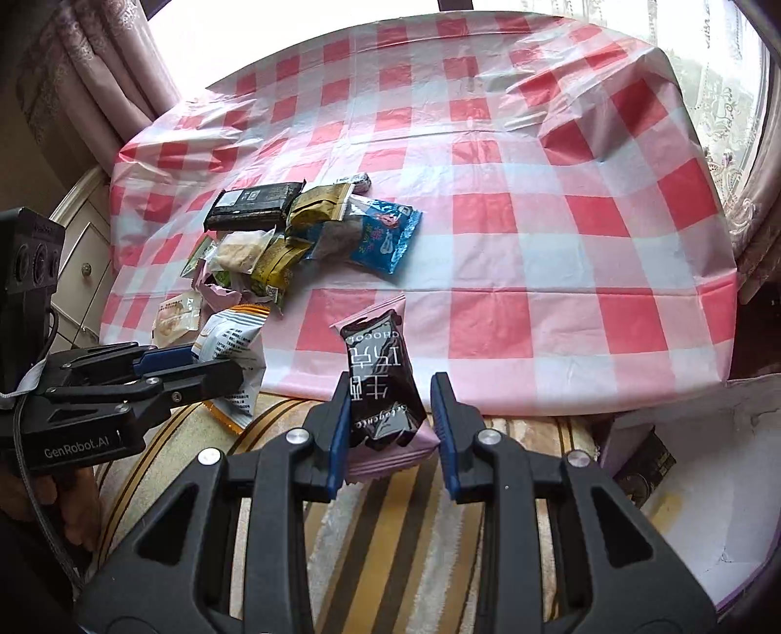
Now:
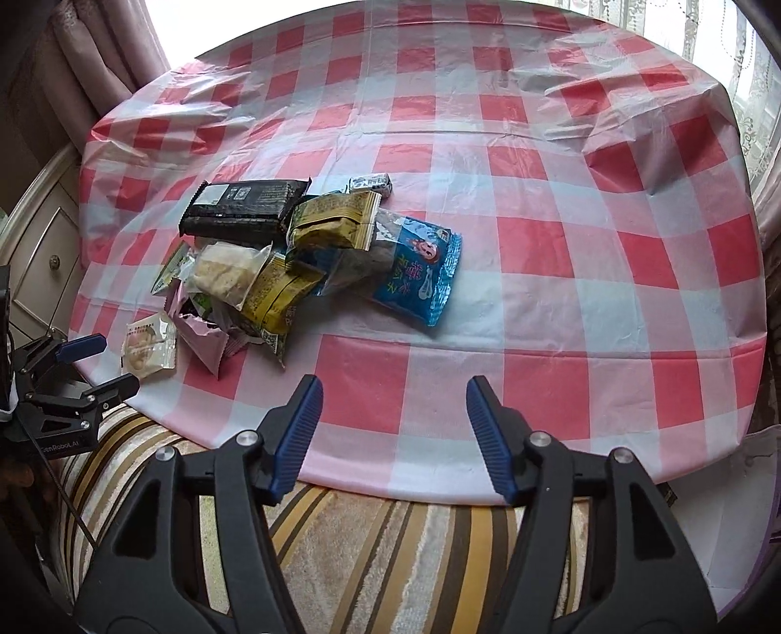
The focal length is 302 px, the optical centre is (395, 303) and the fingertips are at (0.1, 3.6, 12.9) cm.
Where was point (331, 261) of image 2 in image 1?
[317, 234]
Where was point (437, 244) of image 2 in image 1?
[398, 216]
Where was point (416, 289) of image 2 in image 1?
[378, 247]
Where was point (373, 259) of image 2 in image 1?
[347, 230]
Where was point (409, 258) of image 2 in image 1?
[373, 225]
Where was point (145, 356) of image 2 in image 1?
[174, 324]
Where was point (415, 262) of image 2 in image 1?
[377, 227]
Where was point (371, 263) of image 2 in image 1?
[347, 233]
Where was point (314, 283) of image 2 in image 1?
[304, 250]
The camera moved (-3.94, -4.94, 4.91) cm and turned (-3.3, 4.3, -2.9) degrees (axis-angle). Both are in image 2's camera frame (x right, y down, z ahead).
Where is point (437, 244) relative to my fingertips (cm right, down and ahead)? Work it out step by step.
In image 1: (398, 216)
Lens distortion: small
Without the rotation = (398, 216) rotated by (3.3, -4.3, 2.9) degrees = (380, 196)
Disparity in x = 380 - 437 = -57 px
Pixels from centre = 380 - 395 = -15 px
Depth = (focal length × move right - pixels from centre × move ahead) / disparity = (302 × (-3.94) - (-15) × 4.91) / (-57) = (-1189.88 - (-73.65)) / (-57) = -1116.23 / (-57) = 19.6 cm
Right of the camera = (x - centre x) × depth / focal length = (437 - 395) × 19.6 / 302 = 2.7 cm
Down from the camera = (y - centre y) × depth / focal length = (244 - 303) × 19.6 / 302 = -3.8 cm
Offset = (right, down, depth) - fingertips = (2.7, -3.8, 19.6) - (0.1, 3.6, 12.9) = (2.6, -7.4, 6.7) cm
If I closed now, would that point be between the fingertips? no
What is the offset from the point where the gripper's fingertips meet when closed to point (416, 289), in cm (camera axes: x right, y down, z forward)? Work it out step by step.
In image 1: (378, 247)
Lens distortion: small
Without the rotation = (378, 247) rotated by (3.3, -4.3, 2.9) degrees = (358, 227)
Disparity in y = 227 - 289 = -62 px
Pixels from centre = 227 - 303 = -76 px
Depth = (focal length × move down - pixels from centre × move ahead) / disparity = (302 × (-4.94) - (-76) × 4.91) / (-62) = (-1491.88 - (-373.16)) / (-62) = -1118.72 / (-62) = 18.0 cm
Right of the camera = (x - centre x) × depth / focal length = (416 - 395) × 18.0 / 302 = 1.3 cm
Down from the camera = (y - centre y) × depth / focal length = (289 - 303) × 18.0 / 302 = -0.8 cm
Offset = (right, down, depth) - fingertips = (1.3, -0.8, 18.0) - (0.1, 3.6, 12.9) = (1.2, -4.4, 5.1) cm
If I closed now, would that point be between the fingertips? no
